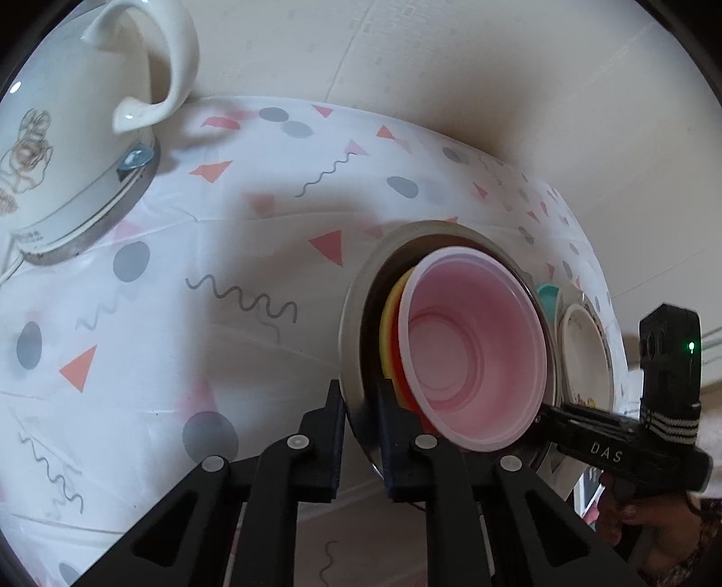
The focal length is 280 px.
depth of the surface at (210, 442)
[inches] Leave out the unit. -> 4.6
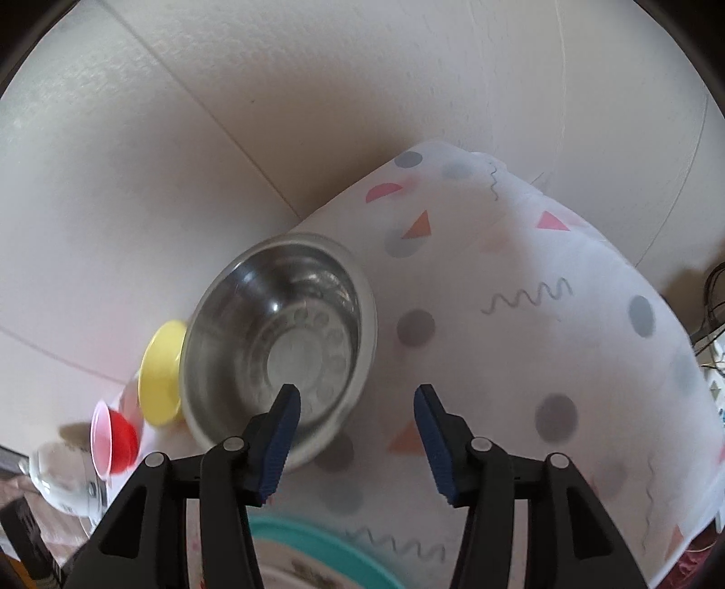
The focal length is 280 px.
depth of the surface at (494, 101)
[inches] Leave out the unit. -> 11.7
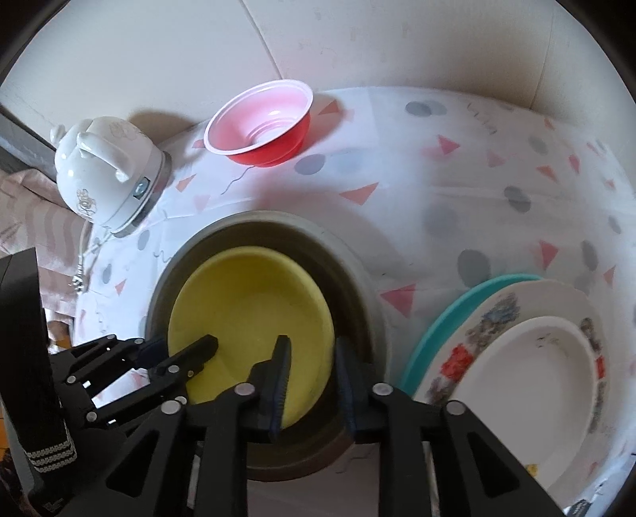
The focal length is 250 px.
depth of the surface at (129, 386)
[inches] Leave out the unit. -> 8.4
